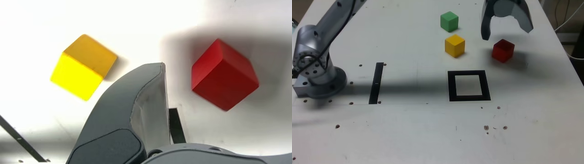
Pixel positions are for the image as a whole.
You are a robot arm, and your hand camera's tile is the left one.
| the red cube at pixel column 224, row 73 aperture needed (centimetres) | 5.5 |
| camera-to-red cube at pixel column 224, row 73 distance (centimetres) | 15.7 |
